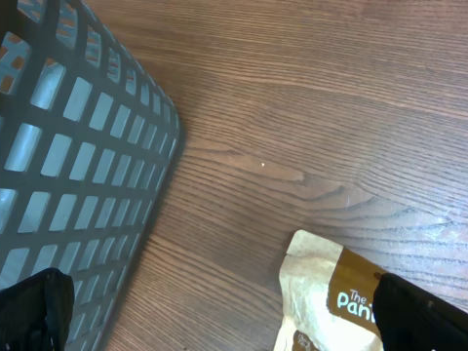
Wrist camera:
Query: Is the grey basket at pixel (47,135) positioned less than 10 in from the arm's fingertips?
Result: Yep.
